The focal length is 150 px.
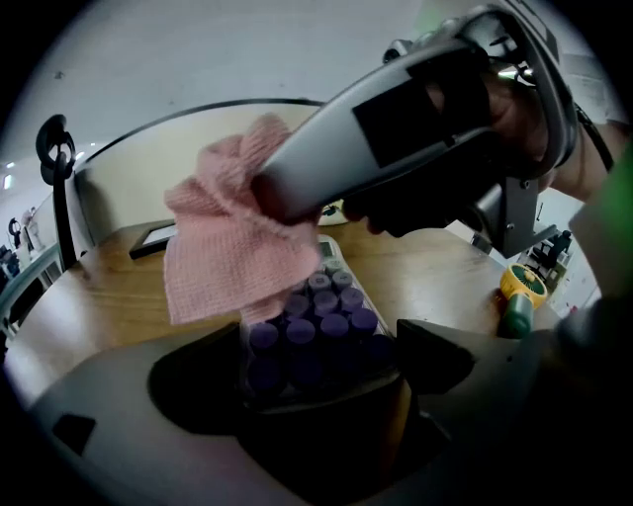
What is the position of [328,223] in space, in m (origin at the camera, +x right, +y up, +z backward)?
(0.019, 0.054, -0.294)

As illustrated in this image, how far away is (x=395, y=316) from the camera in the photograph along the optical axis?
0.121 meters

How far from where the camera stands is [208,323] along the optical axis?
3.93 inches

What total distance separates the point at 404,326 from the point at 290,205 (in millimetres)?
90

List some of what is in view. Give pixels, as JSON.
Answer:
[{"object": "cloth", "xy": [231, 253]}]

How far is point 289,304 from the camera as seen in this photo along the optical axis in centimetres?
9.3

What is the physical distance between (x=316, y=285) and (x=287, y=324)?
0.122ft

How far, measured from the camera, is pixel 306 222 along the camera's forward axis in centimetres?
7.8

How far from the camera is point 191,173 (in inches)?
10.68

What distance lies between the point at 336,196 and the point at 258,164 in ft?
0.132

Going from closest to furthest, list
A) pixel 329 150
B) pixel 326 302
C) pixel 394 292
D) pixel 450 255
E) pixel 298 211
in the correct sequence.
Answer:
pixel 329 150 → pixel 298 211 → pixel 326 302 → pixel 394 292 → pixel 450 255

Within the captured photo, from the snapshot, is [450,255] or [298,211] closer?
[298,211]

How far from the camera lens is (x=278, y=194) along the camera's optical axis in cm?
6.6

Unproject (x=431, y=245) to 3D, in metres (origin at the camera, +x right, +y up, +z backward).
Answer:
(0.227, 0.010, -0.260)

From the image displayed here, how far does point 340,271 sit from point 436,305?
116 mm

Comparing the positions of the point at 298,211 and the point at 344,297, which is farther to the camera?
the point at 344,297

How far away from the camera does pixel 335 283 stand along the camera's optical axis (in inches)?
4.45

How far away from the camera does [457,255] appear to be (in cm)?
23.3
